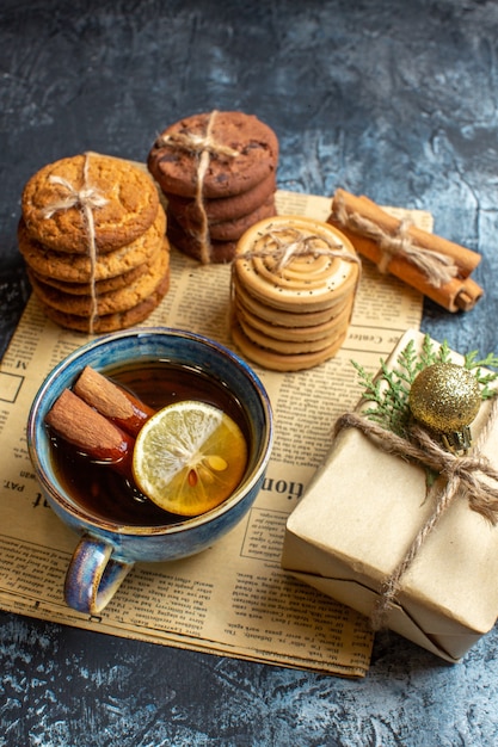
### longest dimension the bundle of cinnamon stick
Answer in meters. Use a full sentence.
Taking its longest dimension, the bundle of cinnamon stick measures about 0.093 metres.

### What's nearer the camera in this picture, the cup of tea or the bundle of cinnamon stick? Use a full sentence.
Of the bundle of cinnamon stick and the cup of tea, the one nearer the lens is the cup of tea.

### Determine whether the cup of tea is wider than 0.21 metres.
no

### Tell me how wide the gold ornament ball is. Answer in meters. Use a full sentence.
The gold ornament ball is approximately 0.030 metres in width.

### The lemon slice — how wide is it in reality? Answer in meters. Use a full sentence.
A grasp on the lemon slice requires a jaw opening of about 0.051 metres.

